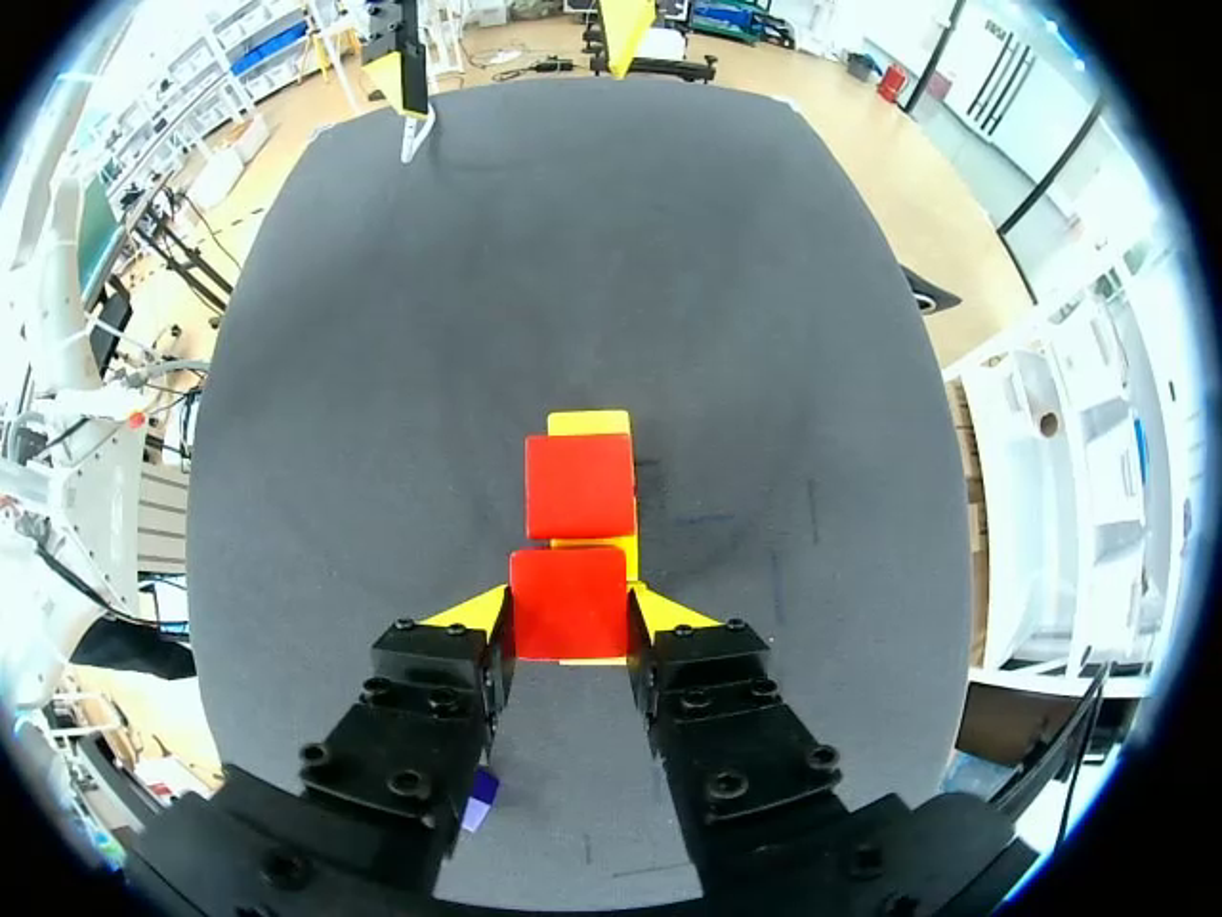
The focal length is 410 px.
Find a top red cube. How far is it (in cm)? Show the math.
Location: (579, 476)
Edge pixels: (526, 486), (632, 486)
Span in the image = 632 − 526 = 106 px
Real span ≈ 3.0 cm
Distance from the camera = focal length × real span ÷ span in the image = 410 × 3.0 ÷ 106 = 11.6 cm
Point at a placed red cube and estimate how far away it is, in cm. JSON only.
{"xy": [569, 591], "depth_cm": 12.6}
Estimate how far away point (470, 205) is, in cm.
29.0
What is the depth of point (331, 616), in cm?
20.9
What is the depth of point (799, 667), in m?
0.20
